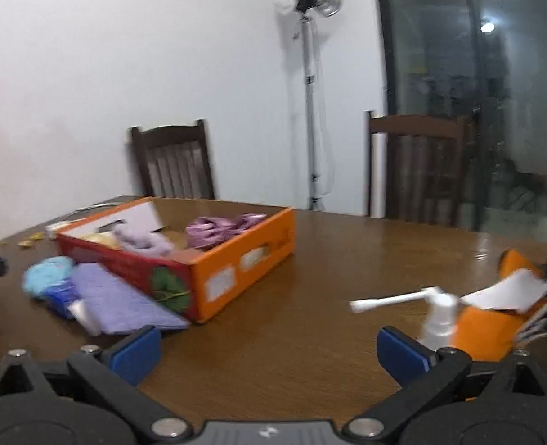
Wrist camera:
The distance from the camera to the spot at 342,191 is 2.00 meters.
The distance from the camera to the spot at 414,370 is 0.10 meters.
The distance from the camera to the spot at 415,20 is 1.60 meters.
